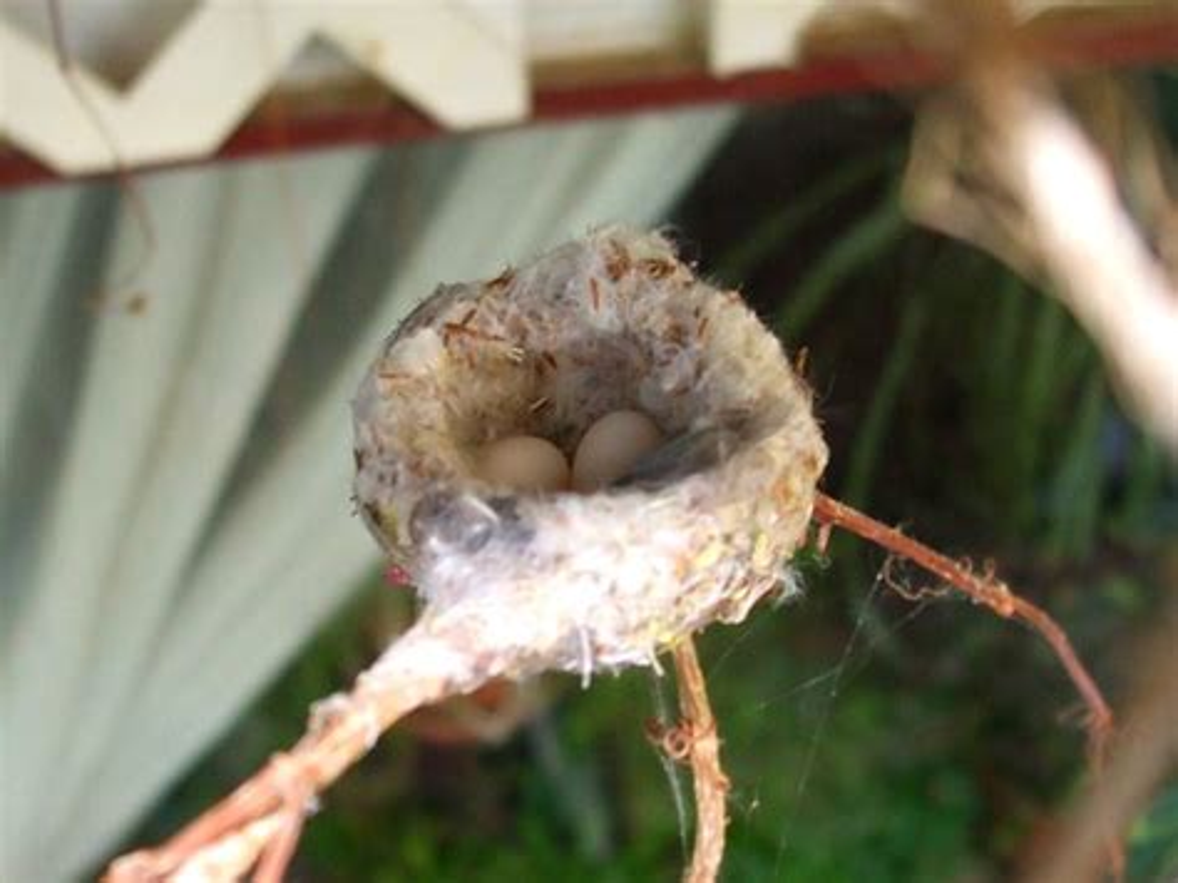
distance from camera to the spot at pixel (1171,327)? Give it in centimetres. Number only. 21.9
I need to know: is the white egg at (612,448) over 44 cm from the camera? True or false? False.
What's the depth to the thin branch at (990,600)? Give it in centimetres. Number only. 24.2
Report the point-to-point distance between the spot at pixel (784,481) and the thin branch at (990,600). Give it in centimetres. Number only. 2.8
